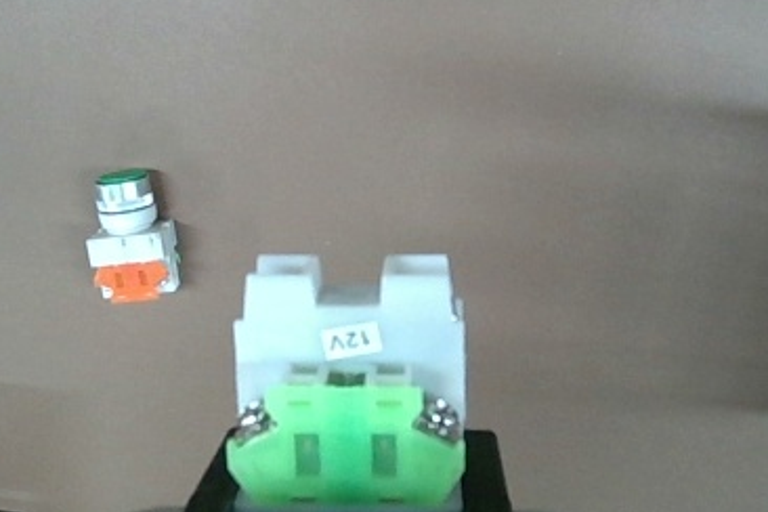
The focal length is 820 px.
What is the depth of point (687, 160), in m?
0.430
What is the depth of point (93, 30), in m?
0.402
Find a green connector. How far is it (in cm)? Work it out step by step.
Location: (340, 439)
Endpoints: (231, 438), (460, 441)
Apparent span = √((460 − 231)² + (441 − 438)²) = 229 px
Actual span ≈ 3.7 cm
Depth = focal length × actual span / apparent span = 820 × 3.7 / 229 = 13.2 cm
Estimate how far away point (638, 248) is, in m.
0.440
